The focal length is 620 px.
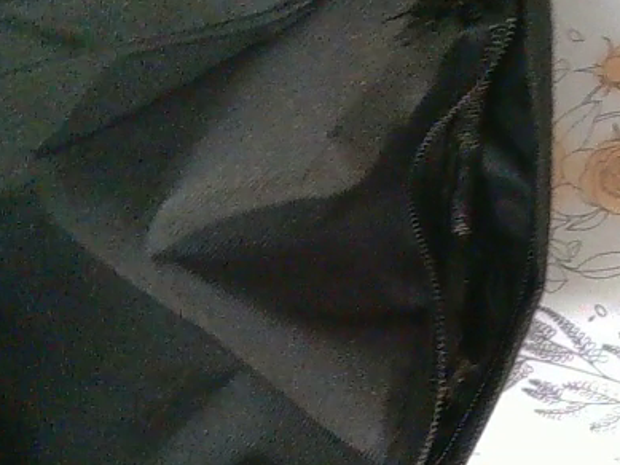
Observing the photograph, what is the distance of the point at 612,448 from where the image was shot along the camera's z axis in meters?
0.186

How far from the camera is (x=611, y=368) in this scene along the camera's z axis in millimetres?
190

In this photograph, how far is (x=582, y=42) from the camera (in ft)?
0.696

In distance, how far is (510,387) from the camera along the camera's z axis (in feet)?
0.667

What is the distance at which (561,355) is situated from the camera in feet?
0.648

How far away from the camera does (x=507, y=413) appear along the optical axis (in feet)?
0.663

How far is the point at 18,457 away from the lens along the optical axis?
227mm

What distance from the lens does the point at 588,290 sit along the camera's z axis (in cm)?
19.8
